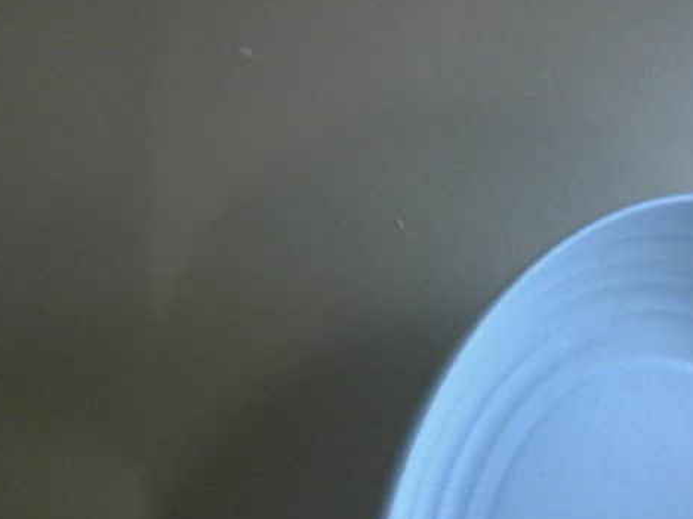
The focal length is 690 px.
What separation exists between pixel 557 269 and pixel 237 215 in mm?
95

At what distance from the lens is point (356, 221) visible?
0.226 meters

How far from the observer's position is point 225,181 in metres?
0.211

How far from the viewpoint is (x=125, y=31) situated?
0.202 meters

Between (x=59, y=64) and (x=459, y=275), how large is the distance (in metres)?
0.142

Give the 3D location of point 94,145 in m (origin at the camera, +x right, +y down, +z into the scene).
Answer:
(-0.073, -0.033, 0.198)

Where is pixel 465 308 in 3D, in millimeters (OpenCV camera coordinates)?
(41, 17, 239)

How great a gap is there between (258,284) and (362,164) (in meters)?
0.052

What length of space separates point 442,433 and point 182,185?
0.104 m

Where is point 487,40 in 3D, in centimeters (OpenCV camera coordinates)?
(4.9, -7.6, 24.6)

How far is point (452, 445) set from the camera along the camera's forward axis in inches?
6.93

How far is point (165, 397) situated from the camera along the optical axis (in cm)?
20.1

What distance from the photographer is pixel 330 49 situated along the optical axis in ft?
0.739

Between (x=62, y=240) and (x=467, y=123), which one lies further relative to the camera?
(x=467, y=123)

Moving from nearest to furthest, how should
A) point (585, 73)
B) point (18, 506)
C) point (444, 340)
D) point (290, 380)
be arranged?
point (18, 506)
point (290, 380)
point (444, 340)
point (585, 73)

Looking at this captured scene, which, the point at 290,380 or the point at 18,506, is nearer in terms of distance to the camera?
the point at 18,506

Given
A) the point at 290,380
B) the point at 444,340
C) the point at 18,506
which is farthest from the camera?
the point at 444,340

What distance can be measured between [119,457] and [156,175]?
0.084 meters

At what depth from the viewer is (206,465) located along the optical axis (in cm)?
20.5

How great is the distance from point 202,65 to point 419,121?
7.4 cm

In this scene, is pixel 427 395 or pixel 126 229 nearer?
pixel 126 229

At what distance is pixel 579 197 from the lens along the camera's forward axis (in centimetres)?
25.7

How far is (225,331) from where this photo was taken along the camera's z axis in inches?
8.23
